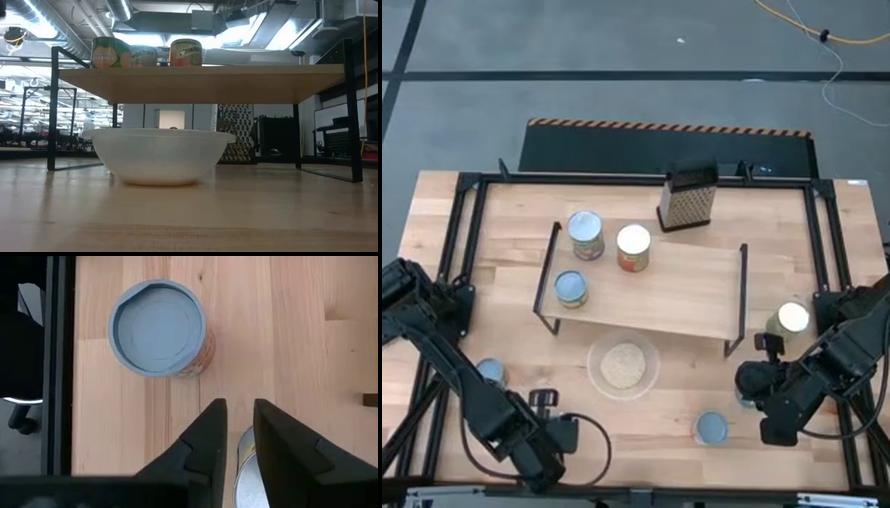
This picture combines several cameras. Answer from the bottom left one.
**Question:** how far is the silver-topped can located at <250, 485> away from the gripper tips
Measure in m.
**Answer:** 0.076 m, roughly.

